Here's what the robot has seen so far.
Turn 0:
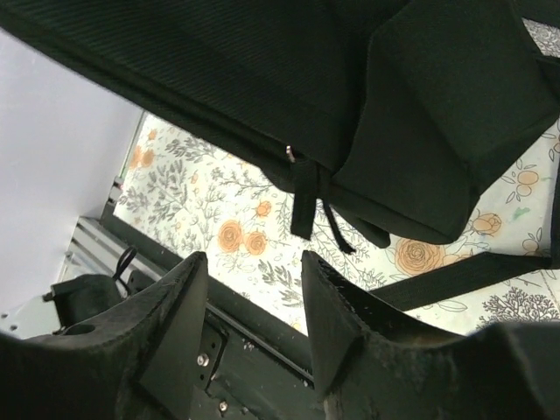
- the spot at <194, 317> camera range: 4 inches
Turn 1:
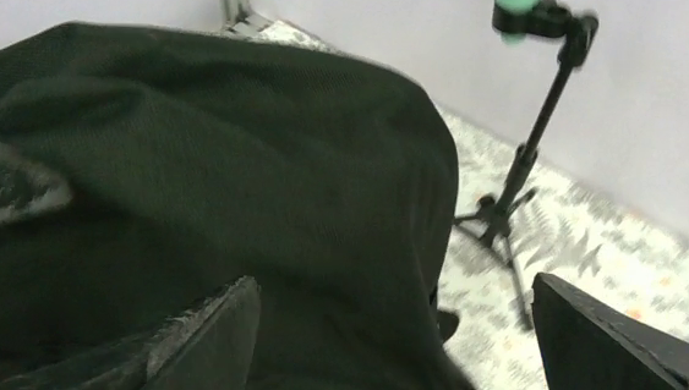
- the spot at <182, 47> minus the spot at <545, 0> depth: -8 inches
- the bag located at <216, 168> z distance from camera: 6 inches
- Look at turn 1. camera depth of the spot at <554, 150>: 27 inches
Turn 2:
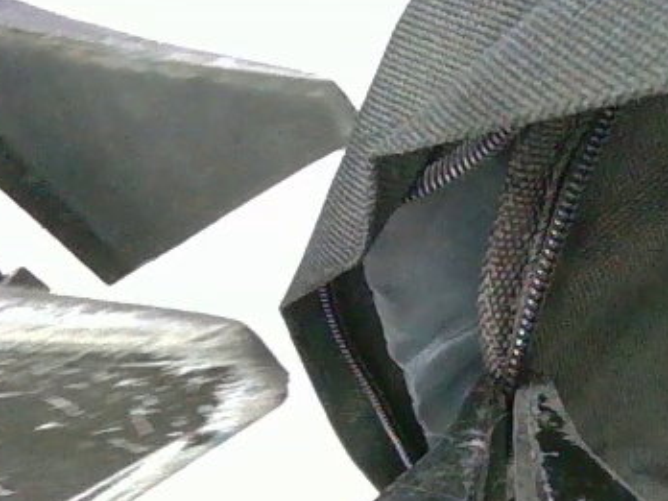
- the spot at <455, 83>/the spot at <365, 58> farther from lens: The spot at <365, 58>
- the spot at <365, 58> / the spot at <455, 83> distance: 20 inches
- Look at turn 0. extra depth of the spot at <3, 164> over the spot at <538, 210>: 10 inches
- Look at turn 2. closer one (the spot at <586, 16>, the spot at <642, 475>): The spot at <586, 16>
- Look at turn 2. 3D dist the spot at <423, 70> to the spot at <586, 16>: 1 inch
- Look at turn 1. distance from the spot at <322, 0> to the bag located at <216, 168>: 26 inches
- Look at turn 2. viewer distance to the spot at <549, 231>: 5 inches
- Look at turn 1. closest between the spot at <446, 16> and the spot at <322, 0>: The spot at <446, 16>
